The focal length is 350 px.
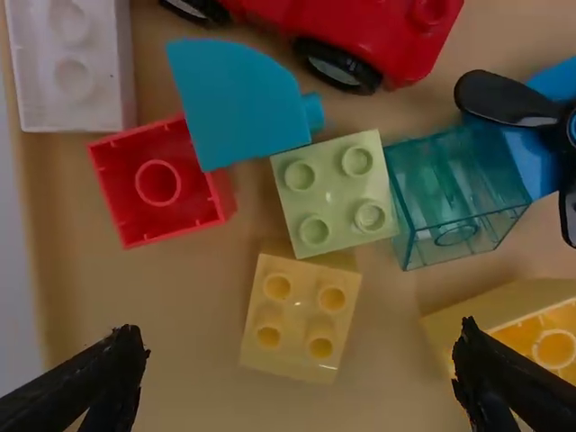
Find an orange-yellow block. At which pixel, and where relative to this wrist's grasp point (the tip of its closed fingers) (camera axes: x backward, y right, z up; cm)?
(531,328), offset (-1.0, 7.1, 0.2)

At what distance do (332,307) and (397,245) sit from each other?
0.099 feet

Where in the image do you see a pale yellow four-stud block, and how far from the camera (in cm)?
(301,315), 11.0 cm

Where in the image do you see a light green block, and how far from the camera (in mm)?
(335, 193), 102 mm

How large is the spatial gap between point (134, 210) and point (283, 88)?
0.187 feet

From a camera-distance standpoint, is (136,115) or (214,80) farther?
(136,115)

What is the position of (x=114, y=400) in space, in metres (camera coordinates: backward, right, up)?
(-0.082, -0.043, -0.043)

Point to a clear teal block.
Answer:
(459, 193)

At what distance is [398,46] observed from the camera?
92mm

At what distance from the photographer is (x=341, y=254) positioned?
0.121m

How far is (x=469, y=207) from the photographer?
0.104m

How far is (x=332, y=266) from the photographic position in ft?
0.354

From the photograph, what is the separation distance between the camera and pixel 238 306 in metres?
0.128

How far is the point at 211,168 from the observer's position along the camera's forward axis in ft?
0.301

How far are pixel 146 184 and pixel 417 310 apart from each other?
101mm

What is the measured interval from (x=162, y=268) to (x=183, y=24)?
82mm

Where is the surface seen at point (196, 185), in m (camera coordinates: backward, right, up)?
(-0.106, -0.030, 0.010)

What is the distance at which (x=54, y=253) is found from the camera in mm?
124

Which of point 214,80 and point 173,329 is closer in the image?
point 214,80

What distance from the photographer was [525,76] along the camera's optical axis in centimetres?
11.1

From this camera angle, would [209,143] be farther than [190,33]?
No
